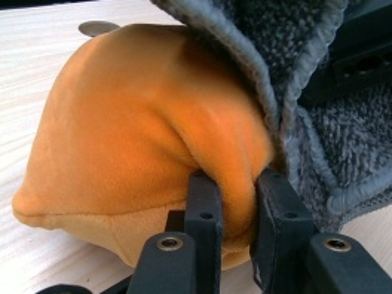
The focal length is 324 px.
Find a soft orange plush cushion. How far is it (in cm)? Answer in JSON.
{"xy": [137, 140], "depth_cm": 9.4}
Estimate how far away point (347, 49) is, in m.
0.092
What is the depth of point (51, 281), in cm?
16.0
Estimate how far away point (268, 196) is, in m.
0.087
